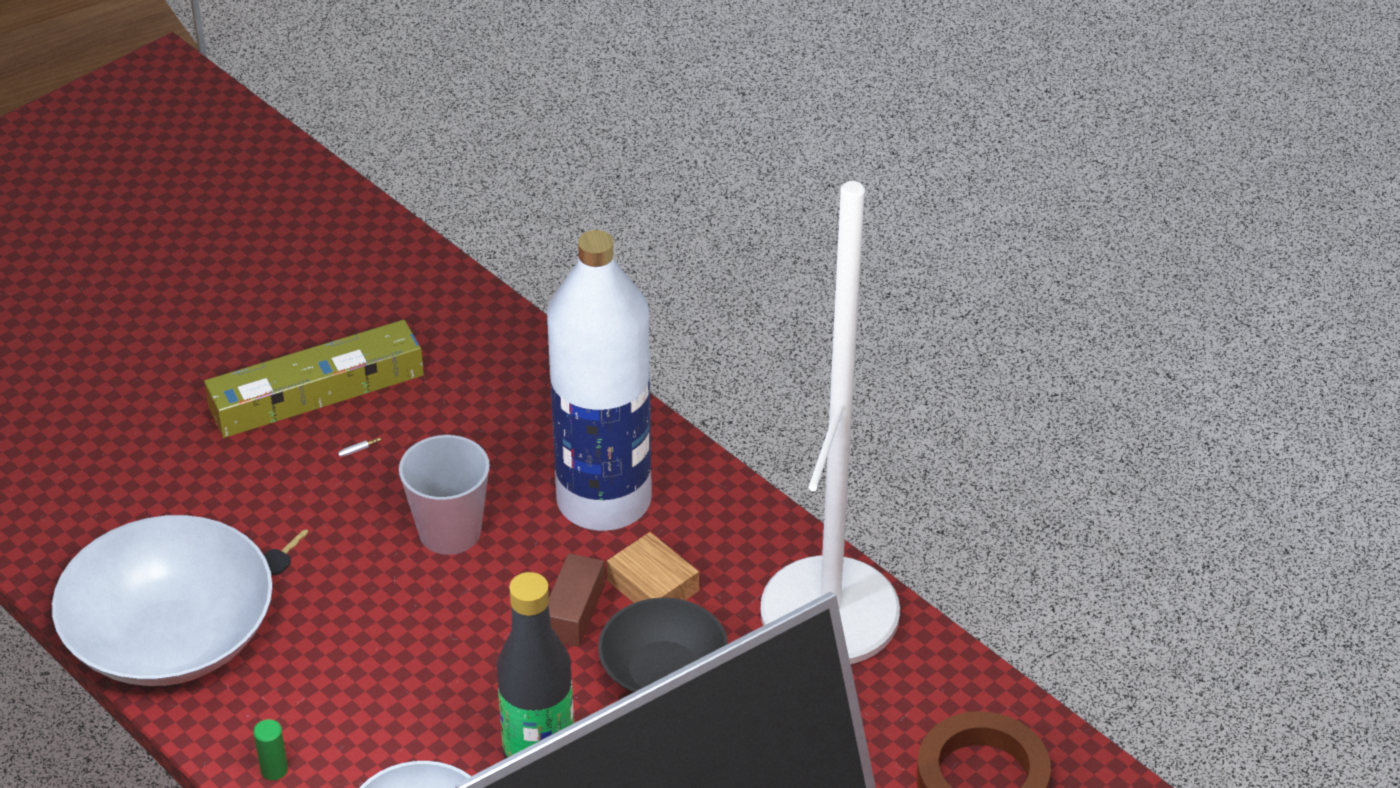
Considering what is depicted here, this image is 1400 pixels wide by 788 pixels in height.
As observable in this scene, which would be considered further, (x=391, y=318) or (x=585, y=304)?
(x=391, y=318)

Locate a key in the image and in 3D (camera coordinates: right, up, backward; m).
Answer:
(282, 557), at (-0.377, -0.148, -2.441)

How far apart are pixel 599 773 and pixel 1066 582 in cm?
139.0

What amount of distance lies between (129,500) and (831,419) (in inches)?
27.42

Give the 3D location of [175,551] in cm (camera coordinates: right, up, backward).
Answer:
(-46.8, -14.1, -241.3)

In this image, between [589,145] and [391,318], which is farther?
[589,145]

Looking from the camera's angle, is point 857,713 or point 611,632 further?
point 611,632

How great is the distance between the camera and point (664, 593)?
2381 mm

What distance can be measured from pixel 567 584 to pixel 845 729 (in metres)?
0.32

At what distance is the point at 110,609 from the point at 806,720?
25.61 inches

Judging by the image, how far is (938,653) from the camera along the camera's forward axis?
2366mm

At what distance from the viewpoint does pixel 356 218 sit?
2784mm

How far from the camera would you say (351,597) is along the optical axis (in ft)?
7.91

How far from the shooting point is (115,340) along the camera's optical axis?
2651 mm

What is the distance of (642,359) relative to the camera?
92.58 inches

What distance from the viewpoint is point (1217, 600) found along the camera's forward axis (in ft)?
10.91

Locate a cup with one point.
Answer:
(446,491)

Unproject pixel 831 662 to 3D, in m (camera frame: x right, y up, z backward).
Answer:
(0.105, -0.214, -2.154)

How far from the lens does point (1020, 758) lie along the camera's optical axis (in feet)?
7.46
